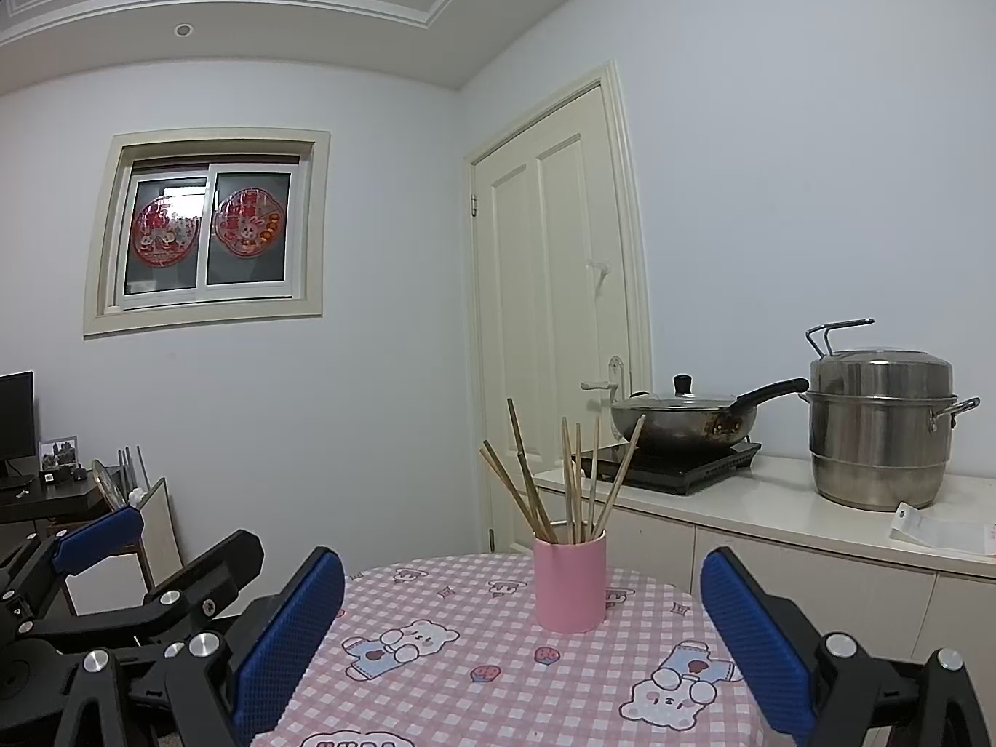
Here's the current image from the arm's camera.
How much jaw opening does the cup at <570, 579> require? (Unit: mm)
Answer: 79 mm
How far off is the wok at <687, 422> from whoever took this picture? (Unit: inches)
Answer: I'd estimate 30.4 in.
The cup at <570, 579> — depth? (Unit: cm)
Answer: Approximately 44.3 cm.
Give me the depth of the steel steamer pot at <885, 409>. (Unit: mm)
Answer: Estimated at 489 mm.
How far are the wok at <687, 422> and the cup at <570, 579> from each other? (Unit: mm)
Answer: About 442 mm apart.
